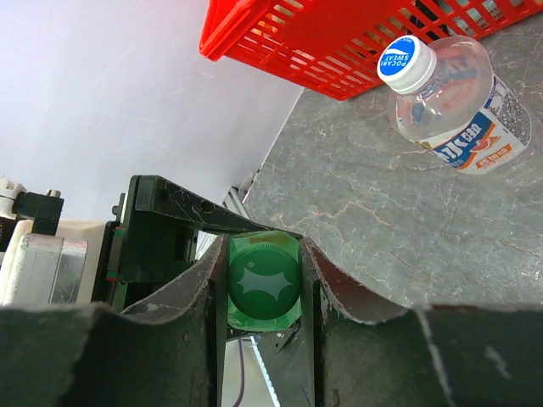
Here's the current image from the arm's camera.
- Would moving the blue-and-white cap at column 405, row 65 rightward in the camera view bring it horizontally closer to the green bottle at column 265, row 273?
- no
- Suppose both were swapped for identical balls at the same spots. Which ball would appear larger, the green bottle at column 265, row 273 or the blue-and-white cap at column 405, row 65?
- the green bottle
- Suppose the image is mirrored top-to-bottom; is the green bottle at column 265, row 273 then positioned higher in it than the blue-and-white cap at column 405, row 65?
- yes
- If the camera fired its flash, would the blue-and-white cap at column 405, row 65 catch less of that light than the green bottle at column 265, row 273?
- yes
